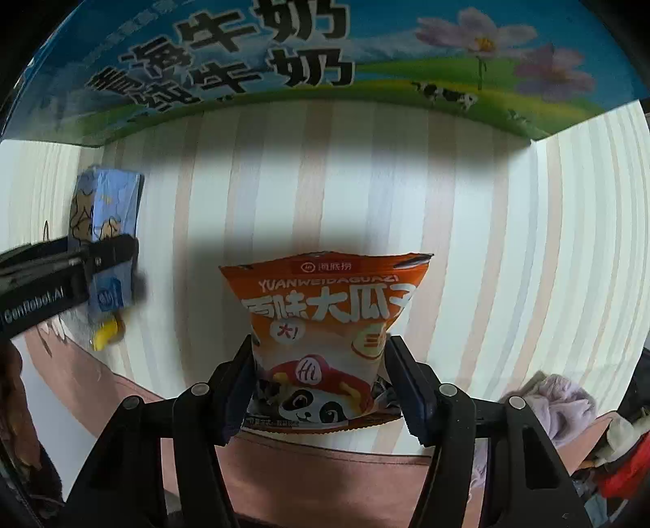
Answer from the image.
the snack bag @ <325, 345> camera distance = 0.08 meters
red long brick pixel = not found
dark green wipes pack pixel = not in the image
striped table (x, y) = <508, 244>
